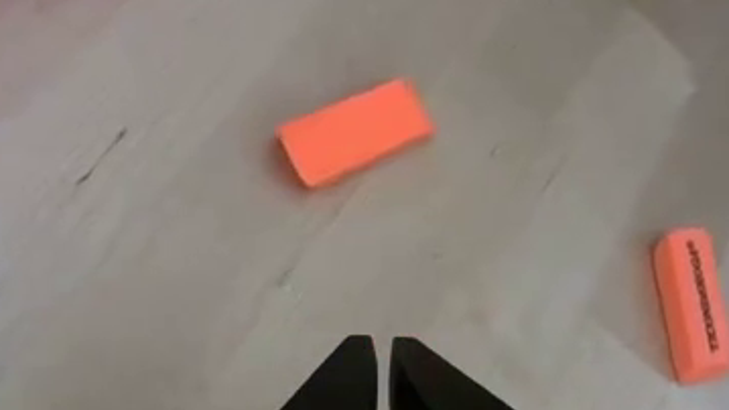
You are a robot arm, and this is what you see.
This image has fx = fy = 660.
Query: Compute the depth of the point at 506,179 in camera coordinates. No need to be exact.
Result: 25 cm.
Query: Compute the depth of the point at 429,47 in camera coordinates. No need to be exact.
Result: 25 cm.
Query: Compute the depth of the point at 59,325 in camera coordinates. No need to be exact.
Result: 17 cm.
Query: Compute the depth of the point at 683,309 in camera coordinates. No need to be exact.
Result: 25 cm.
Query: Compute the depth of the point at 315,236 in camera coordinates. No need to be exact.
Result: 21 cm.
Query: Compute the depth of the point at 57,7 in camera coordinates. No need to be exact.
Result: 19 cm.
